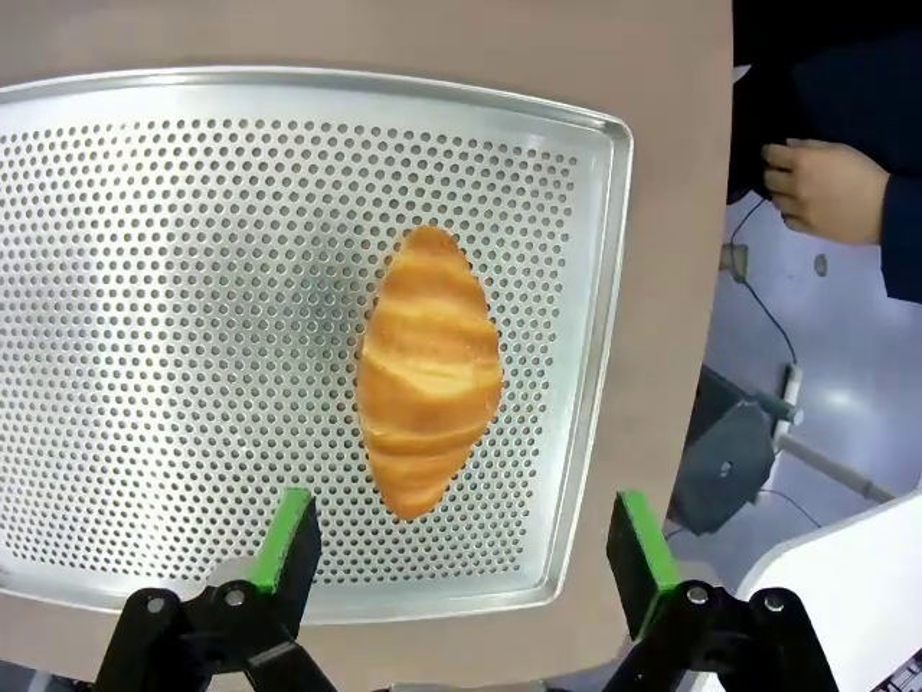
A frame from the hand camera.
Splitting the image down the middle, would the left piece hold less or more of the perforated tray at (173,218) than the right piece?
more
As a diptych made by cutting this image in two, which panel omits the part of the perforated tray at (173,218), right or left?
right
